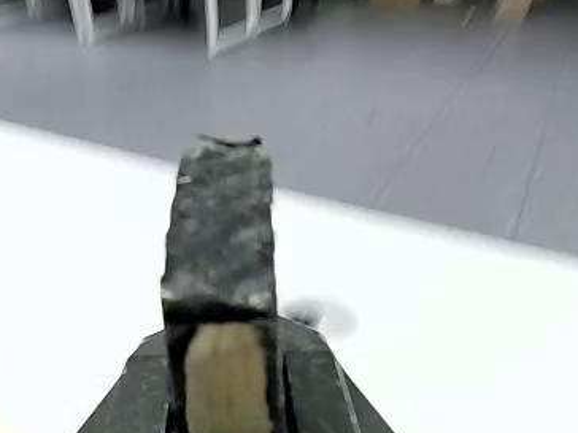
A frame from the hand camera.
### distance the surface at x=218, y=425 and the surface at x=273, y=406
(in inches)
My estimate is 0.3 in.

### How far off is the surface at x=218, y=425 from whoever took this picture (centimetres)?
Its depth is about 5.8 cm.

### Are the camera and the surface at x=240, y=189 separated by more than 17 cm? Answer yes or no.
no

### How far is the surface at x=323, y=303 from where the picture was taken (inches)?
Its depth is about 13.3 in.

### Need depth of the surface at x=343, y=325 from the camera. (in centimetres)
31.9 cm.

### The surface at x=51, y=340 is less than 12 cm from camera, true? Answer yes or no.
no

